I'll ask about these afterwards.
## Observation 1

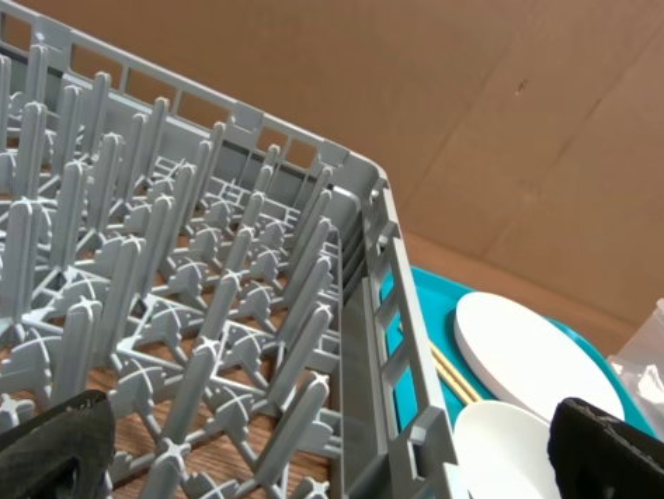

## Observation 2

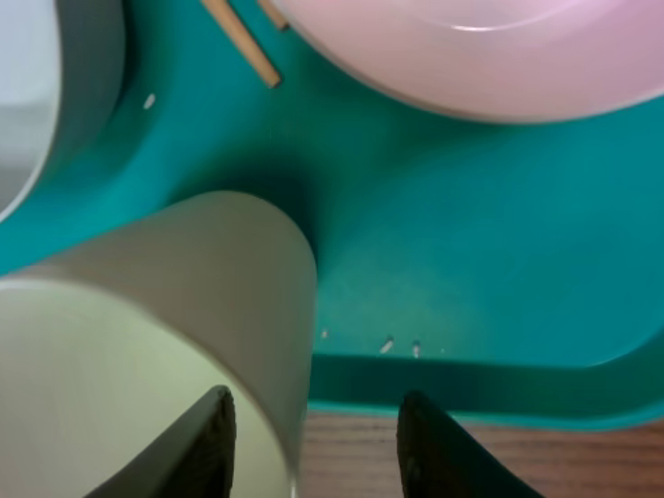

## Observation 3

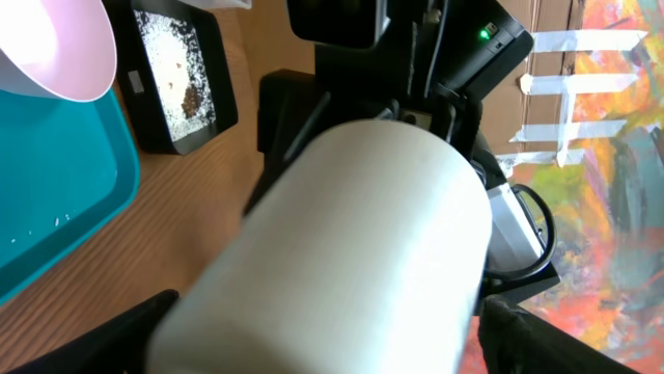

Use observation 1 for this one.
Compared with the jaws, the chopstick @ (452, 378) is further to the right in the image.
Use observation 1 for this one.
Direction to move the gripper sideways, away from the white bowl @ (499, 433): left.
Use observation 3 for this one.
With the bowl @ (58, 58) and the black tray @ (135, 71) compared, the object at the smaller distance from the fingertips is the bowl.
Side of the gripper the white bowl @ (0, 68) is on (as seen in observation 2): left
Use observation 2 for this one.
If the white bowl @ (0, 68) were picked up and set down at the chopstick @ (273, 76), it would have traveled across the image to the right.
